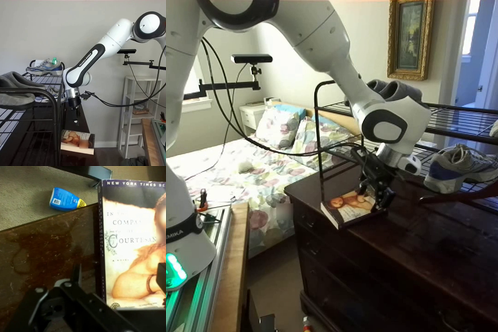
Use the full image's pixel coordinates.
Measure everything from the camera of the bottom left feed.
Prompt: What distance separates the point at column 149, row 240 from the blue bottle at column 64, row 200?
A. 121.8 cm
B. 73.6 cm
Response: B.

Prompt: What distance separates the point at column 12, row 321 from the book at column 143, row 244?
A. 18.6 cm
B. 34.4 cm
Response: A.

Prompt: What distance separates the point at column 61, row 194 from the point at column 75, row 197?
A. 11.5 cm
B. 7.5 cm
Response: B.

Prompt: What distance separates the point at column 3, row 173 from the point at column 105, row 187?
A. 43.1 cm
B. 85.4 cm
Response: B.

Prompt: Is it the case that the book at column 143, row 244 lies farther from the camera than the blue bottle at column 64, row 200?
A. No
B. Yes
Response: A.

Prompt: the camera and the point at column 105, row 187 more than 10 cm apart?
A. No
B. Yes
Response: B.

